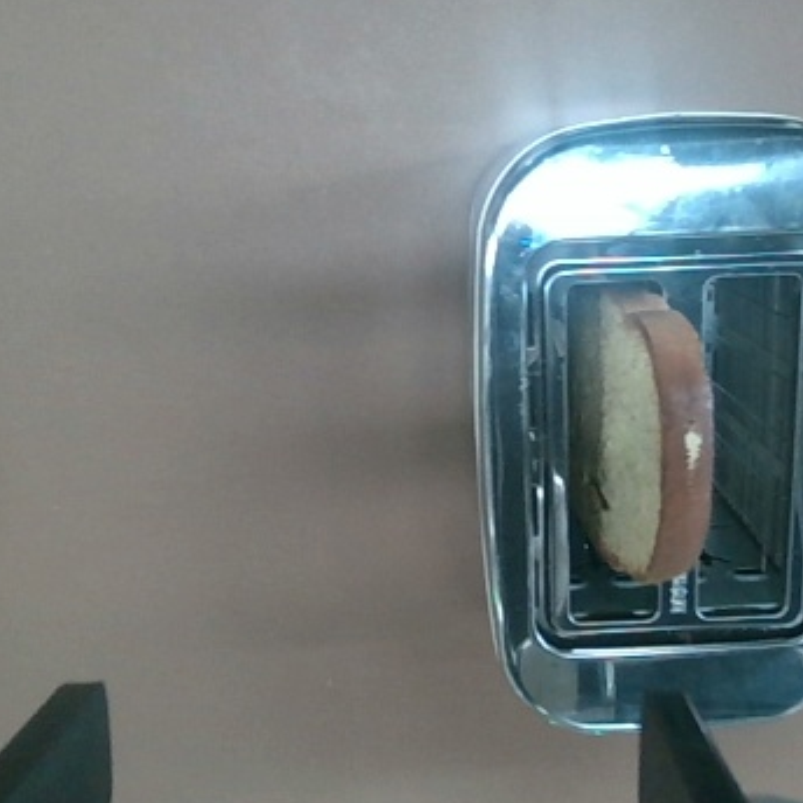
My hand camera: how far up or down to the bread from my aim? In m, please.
In the gripper frame, the vertical correction needed to align with the bread is 0.043 m up.
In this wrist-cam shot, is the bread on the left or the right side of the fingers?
To bring the tool in line with the bread, nudge it right.
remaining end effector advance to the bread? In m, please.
Counting only the direction the gripper points, the bread is ahead of the jaw tips by 0.156 m.
